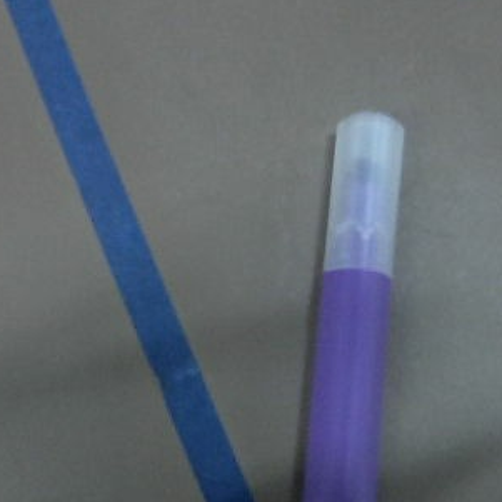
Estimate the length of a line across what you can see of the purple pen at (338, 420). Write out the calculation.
Physical size ≈ 1.5 cm
Edge pixels: (311, 418), (379, 423)
Size in the image = √((379 − 311)² + (423 − 418)²) = 68 px
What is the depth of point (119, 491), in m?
0.172
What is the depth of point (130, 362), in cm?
17.5
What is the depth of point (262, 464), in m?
0.172
